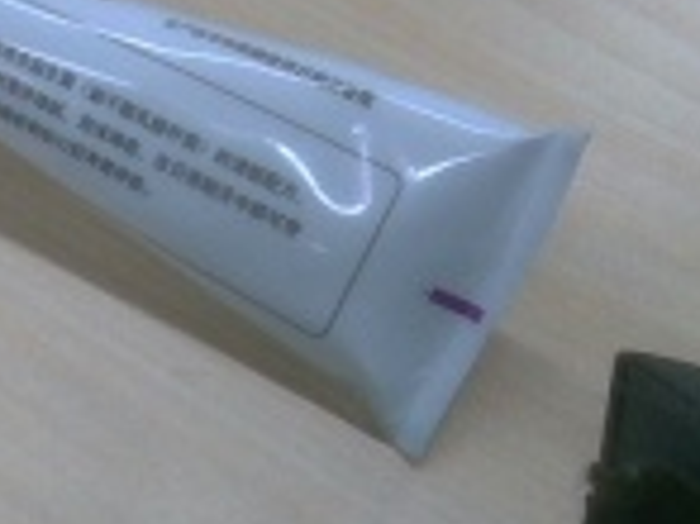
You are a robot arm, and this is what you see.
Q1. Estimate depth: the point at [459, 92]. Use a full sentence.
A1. The point at [459, 92] is at a depth of 19.1 cm.

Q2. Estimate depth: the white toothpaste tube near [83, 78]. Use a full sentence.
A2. The white toothpaste tube near [83, 78] is at a depth of 14.5 cm.

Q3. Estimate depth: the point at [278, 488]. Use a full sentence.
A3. The point at [278, 488] is at a depth of 14.3 cm.

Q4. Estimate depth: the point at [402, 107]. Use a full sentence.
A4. The point at [402, 107] is at a depth of 14.1 cm.

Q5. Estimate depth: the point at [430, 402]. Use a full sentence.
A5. The point at [430, 402] is at a depth of 14.5 cm.

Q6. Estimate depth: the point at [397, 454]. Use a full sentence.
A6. The point at [397, 454] is at a depth of 14.8 cm.

